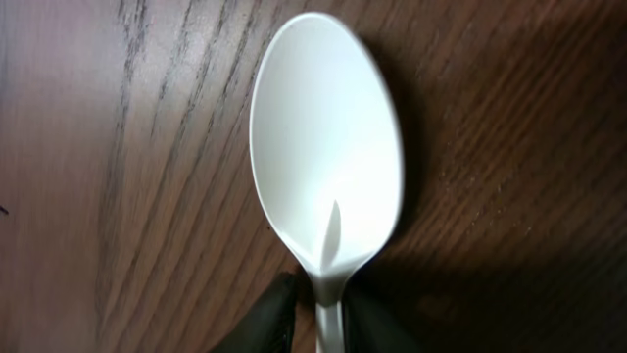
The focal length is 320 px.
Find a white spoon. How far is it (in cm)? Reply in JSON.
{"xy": [327, 153], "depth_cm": 8.2}
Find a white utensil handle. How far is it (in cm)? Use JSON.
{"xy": [327, 313], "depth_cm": 9.4}
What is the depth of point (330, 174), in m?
0.08
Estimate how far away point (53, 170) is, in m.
0.10
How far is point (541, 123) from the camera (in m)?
0.07
